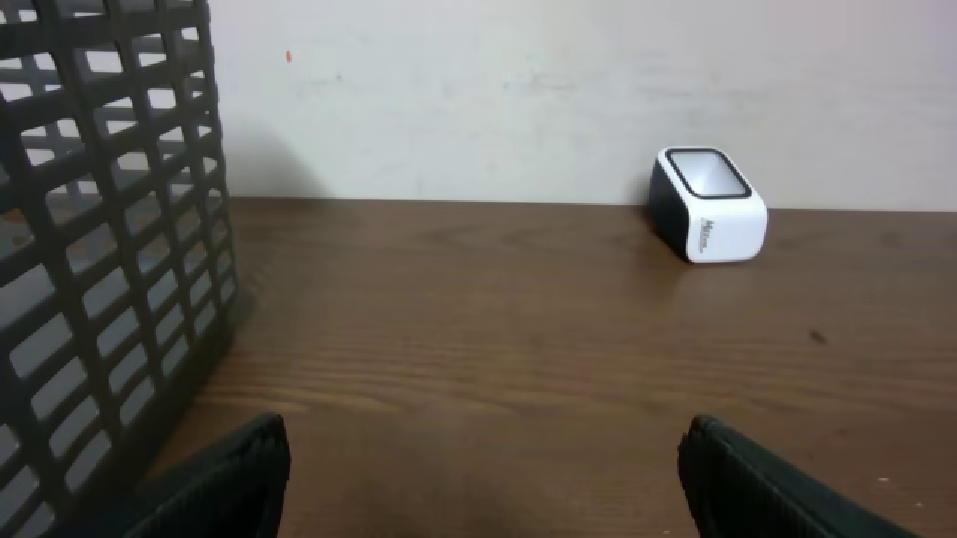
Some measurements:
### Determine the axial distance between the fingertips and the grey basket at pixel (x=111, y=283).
0.132 m.

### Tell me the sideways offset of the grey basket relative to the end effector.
Left 0.177 m.

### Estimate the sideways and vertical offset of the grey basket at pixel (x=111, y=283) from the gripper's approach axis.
Left 0.177 m / down 0.035 m.

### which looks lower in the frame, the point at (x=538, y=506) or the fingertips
The point at (x=538, y=506).

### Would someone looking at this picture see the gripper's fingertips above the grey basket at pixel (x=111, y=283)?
No.

